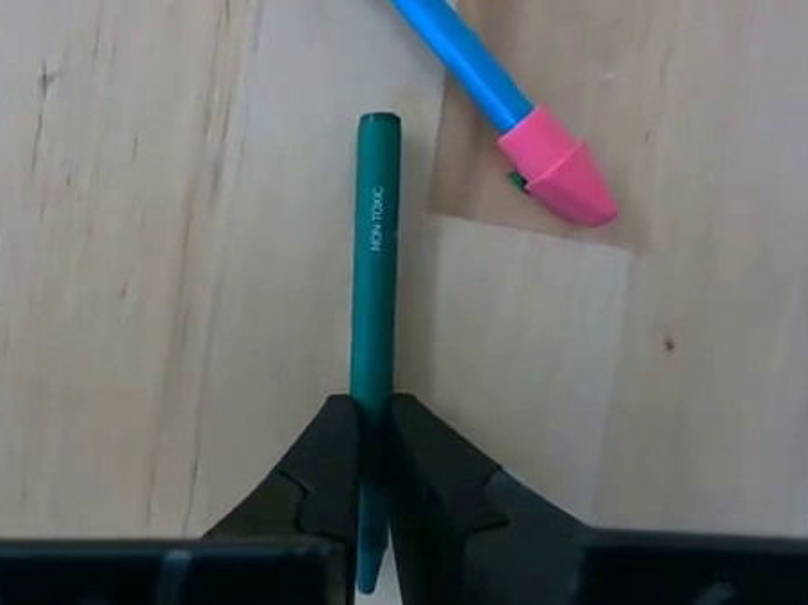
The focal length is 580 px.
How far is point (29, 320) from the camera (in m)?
0.100
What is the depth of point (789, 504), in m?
0.115
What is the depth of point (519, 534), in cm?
6.0
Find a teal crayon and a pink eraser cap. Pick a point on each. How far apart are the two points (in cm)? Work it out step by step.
Teal crayon: at (379, 127), depth ≈ 9.6 cm
Pink eraser cap: at (553, 159), depth ≈ 9.8 cm
Offset in the image plane ≈ 3.0 cm
Depth offset = 9.8 - 9.6 = 0.2 cm
Distance = √(offset in the image plane² + depth offset²) = √(3.0² + 0.2²) = 3.0 cm
